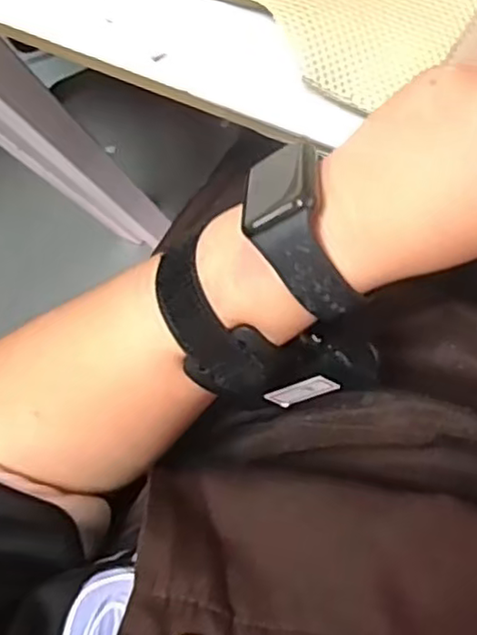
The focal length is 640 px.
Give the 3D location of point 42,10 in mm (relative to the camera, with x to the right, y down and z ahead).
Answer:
(-98, -156, 319)

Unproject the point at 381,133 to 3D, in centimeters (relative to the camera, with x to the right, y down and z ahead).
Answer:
(5.3, -6.8, 22.4)

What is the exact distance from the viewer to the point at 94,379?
27.3 cm

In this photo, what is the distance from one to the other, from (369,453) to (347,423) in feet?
0.07

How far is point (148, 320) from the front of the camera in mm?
261

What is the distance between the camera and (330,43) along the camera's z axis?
0.863 ft

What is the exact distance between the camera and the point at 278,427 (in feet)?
1.15

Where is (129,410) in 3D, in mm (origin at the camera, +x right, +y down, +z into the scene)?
(-42, 35, 277)

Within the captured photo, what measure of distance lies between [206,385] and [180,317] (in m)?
0.03

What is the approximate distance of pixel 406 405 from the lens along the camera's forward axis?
1.118 ft

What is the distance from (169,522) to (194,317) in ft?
0.23

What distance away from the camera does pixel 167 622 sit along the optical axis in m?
0.21

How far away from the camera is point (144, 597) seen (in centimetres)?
22.0

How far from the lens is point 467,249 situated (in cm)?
22.2

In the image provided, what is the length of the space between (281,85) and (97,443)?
17.5cm

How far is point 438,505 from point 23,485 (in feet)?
0.54

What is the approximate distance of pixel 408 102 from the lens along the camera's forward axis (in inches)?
8.65

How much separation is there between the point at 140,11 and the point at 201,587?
9.99 inches
